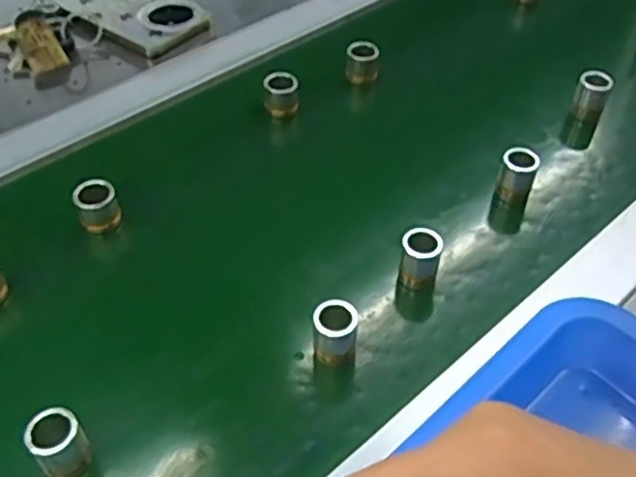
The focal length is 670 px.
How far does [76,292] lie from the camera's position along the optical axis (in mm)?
402

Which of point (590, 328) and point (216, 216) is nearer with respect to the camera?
point (590, 328)

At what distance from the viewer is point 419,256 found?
0.38 m

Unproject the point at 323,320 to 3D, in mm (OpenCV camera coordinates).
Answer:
(3, 43, 348)

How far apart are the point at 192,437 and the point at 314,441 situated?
2.43 inches

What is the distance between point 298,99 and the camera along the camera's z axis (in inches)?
20.19

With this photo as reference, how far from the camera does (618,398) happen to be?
0.34 meters

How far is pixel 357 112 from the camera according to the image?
1.710ft

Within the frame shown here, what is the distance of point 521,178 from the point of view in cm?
43.0

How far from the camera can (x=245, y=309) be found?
39.1 cm

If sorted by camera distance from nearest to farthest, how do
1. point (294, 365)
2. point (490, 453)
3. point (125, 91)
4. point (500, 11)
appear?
point (490, 453) → point (294, 365) → point (125, 91) → point (500, 11)

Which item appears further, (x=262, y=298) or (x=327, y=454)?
(x=262, y=298)

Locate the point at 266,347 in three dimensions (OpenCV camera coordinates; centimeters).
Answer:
(-2.9, 6.1, 37.4)

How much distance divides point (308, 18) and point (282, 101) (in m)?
0.14

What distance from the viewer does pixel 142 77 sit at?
21.83 inches

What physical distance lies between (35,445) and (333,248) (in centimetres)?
20.2

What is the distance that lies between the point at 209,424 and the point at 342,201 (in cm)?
17.6

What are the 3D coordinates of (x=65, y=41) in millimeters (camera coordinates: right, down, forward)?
(-210, -164, 554)

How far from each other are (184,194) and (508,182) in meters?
0.21

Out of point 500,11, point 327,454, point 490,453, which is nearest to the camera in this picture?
point 490,453

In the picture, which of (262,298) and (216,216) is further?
(216,216)

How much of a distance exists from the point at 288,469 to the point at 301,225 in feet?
0.53

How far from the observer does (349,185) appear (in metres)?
0.46
